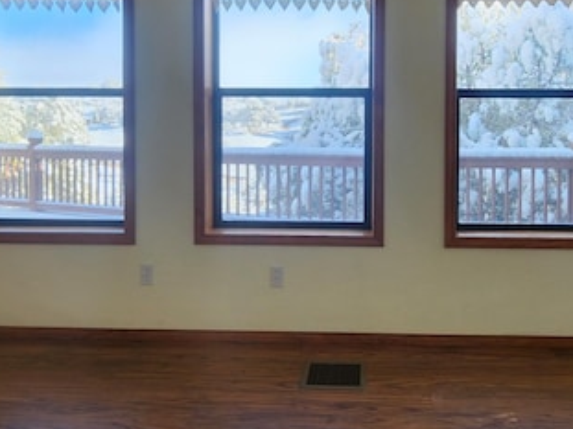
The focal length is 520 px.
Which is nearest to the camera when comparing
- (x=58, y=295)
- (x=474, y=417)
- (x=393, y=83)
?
(x=474, y=417)

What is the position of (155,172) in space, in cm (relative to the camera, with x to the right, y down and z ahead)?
(-70, -25, 295)

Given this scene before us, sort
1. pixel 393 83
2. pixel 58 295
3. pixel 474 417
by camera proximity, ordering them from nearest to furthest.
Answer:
pixel 474 417, pixel 393 83, pixel 58 295

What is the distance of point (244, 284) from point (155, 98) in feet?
3.69

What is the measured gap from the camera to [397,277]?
9.33ft

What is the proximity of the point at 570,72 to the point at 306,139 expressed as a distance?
1508 mm

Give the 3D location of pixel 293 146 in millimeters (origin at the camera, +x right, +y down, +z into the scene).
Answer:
(51, -399, 2951)

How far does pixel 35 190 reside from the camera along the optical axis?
10.7 feet

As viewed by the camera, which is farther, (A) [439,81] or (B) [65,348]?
(B) [65,348]

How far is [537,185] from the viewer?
9.07 feet

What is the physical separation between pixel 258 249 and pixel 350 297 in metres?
0.57

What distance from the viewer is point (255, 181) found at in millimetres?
3032

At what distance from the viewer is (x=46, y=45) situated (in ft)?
10.1

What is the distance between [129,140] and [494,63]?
2.04 meters

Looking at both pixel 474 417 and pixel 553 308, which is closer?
pixel 474 417

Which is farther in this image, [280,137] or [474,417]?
[280,137]

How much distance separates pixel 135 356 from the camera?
2.96 meters

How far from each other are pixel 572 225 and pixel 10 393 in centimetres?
289

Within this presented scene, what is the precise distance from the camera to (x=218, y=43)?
114 inches

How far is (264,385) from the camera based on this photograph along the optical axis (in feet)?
8.48

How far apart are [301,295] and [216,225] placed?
24.5 inches

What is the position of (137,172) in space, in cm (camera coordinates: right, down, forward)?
(-80, -25, 296)

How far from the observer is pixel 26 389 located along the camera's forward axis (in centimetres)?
268
